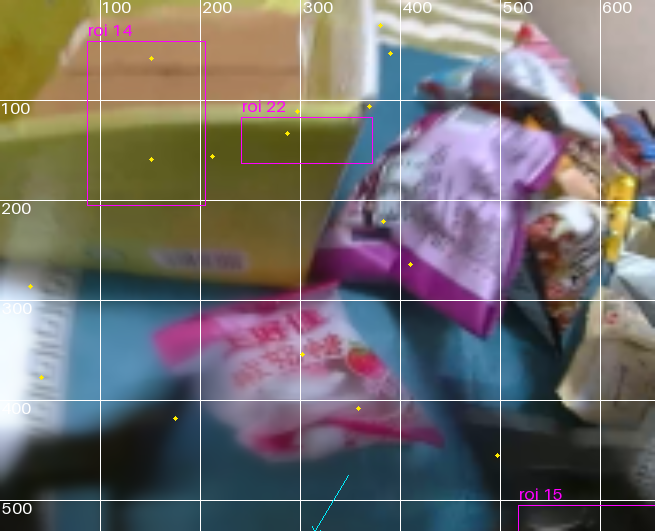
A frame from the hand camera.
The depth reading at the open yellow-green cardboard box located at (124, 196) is 4.4 inches.
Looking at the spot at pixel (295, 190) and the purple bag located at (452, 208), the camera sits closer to the spot at pixel (295, 190).
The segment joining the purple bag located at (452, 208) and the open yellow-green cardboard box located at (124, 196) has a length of 5.0 inches.
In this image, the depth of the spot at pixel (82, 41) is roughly 9.7 inches.
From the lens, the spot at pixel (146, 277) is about 7.2 inches away.
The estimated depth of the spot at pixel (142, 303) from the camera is 7.1 inches.
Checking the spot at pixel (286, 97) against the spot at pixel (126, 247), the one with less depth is the spot at pixel (126, 247).
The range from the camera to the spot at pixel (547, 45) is 10.0 inches.
